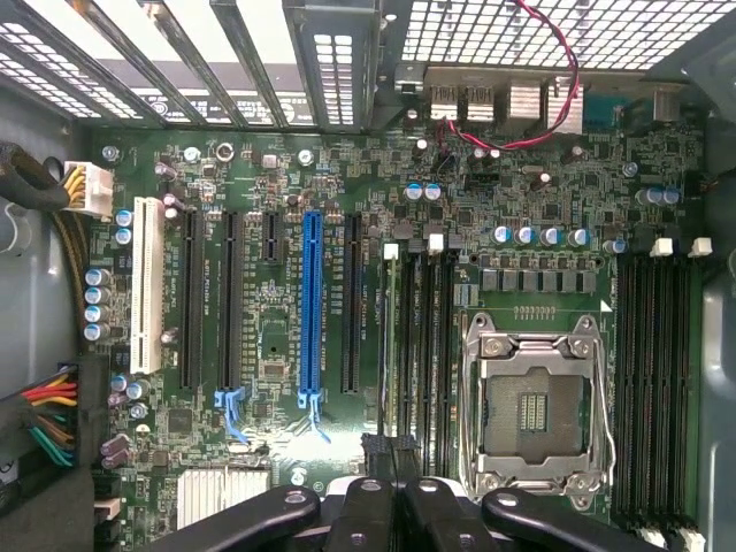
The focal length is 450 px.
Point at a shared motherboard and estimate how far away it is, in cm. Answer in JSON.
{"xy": [305, 293], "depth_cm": 22.4}
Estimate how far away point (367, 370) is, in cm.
23.5
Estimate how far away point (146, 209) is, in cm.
21.7
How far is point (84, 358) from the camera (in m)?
0.217
